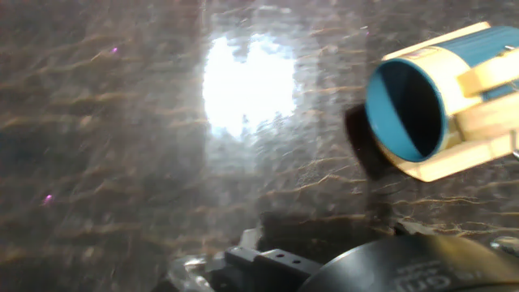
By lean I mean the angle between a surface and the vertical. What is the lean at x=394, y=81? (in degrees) 54
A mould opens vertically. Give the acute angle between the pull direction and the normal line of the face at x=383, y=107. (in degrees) 6
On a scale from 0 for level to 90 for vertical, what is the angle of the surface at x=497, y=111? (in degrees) 28
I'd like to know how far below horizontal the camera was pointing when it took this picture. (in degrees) 89
